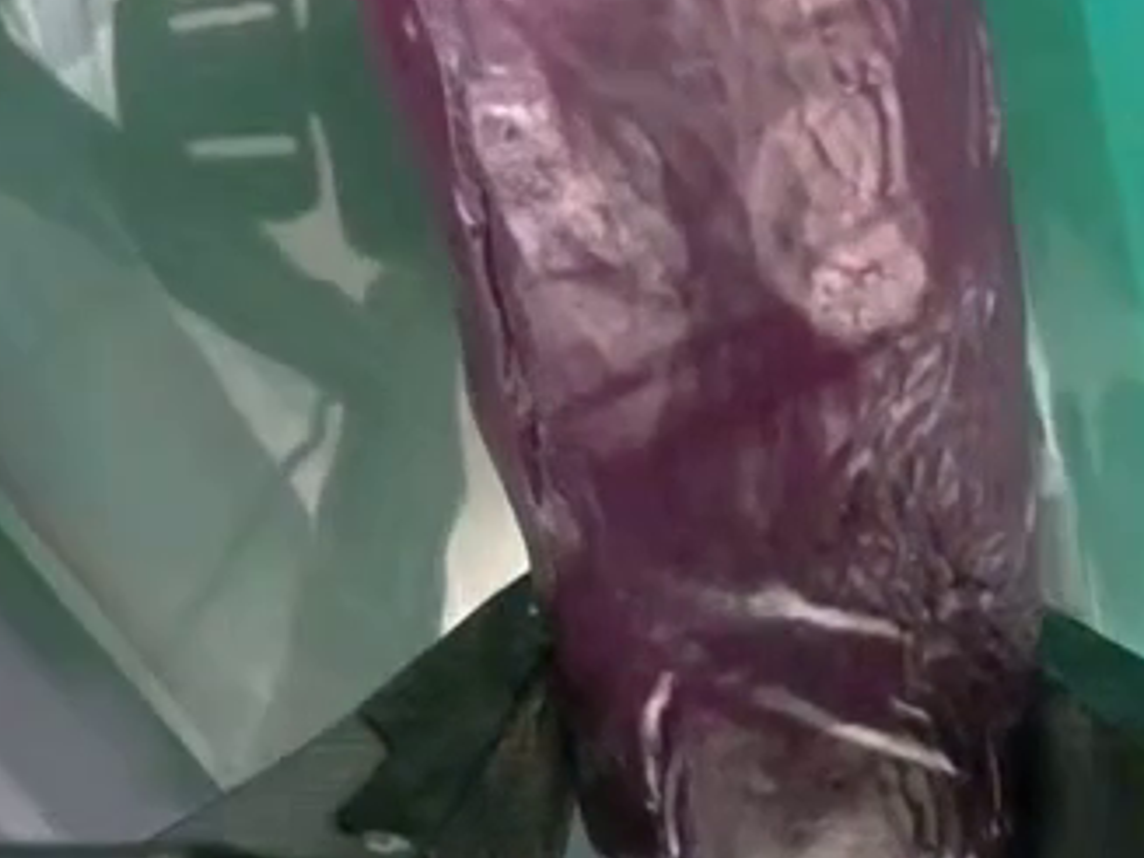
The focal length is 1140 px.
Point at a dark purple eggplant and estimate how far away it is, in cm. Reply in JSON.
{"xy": [701, 376], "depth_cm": 7.7}
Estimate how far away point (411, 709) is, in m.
0.073
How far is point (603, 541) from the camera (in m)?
0.080
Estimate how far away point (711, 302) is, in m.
0.076
